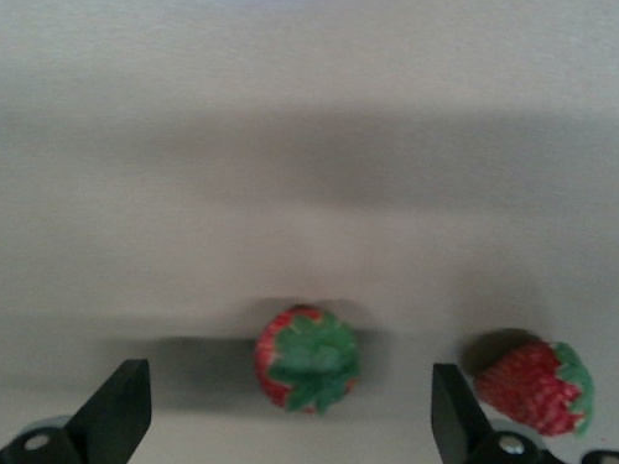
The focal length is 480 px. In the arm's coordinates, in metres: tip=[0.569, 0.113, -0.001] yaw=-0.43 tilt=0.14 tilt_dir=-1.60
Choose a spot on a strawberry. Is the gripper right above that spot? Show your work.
Strawberry: pixel (540, 385)
Where the gripper would land: (295, 372)
Error right in the image: about 0.076 m
Error up in the image: about 0.004 m
Image right, in the arm's axes = (cos(yaw), sin(yaw)) = (cos(-0.43), sin(-0.43)) = (0.909, -0.417)
Image up, in the arm's axes = (-sin(yaw), cos(yaw)) = (0.417, 0.909)
Move = error right * image right + error up * image up = 0.076 * (0.909, -0.417) + 0.004 * (0.417, 0.909) = (0.071, -0.028) m
Target = tip + move = (0.569, 0.113) + (0.071, -0.028) = (0.640, 0.085) m
Distance to move = sqrt(0.071^2 + (-0.028)^2) = 0.076 m
Lined up (within 0.02 m)? 0.076 >= 0.02, so no
